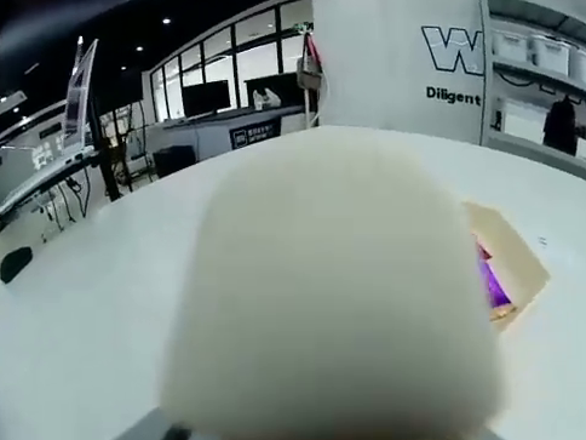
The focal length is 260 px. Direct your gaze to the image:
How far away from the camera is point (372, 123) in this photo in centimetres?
221.1

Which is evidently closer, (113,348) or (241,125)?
(113,348)

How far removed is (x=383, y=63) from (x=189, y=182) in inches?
86.75

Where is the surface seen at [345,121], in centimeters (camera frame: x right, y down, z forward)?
(50.4, -96.7, 233.6)

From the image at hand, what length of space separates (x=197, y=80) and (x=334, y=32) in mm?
3399

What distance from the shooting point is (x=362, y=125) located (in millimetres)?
2268

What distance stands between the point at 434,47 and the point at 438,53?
0.238 feet

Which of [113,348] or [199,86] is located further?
[199,86]

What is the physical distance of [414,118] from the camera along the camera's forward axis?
6.893 feet

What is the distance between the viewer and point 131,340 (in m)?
0.157

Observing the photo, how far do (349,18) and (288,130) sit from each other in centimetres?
128.0

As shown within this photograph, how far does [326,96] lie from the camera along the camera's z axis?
231.8 centimetres

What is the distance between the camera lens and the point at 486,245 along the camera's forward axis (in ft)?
0.645

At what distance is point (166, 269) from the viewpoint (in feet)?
0.776

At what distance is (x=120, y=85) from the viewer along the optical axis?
163.5 centimetres

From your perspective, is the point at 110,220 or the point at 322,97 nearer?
the point at 110,220

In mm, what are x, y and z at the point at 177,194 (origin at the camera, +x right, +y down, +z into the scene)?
(-211, -48, 431)

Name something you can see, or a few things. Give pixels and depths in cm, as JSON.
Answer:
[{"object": "purple packet", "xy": [493, 283], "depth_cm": 14.2}, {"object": "shallow beige container", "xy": [520, 258], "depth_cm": 15.2}]
